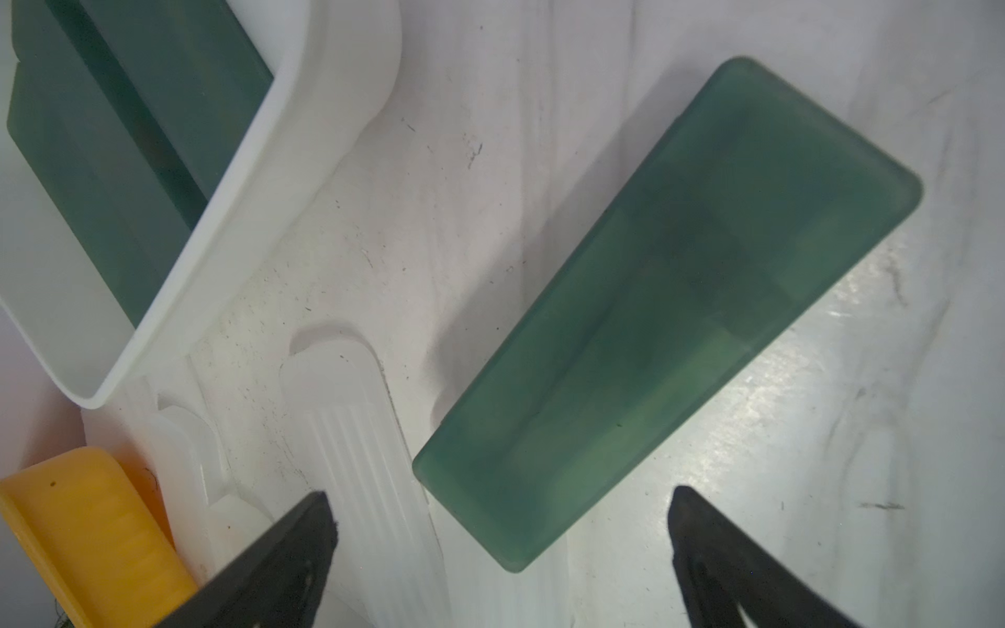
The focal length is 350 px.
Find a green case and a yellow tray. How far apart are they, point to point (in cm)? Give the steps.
Green case: at (762, 197), depth ~ 11.1 cm
Yellow tray: at (92, 539), depth ~ 34.9 cm
Gap across the image ~ 54.4 cm
Depth gap = 34.9 - 11.1 = 23.8 cm
Total distance = sqrt(gap across the image**2 + depth gap**2) = sqrt(54.4**2 + 23.8**2) = 59.4 cm
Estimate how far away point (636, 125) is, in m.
0.142
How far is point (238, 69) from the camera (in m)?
0.177
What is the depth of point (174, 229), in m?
0.222
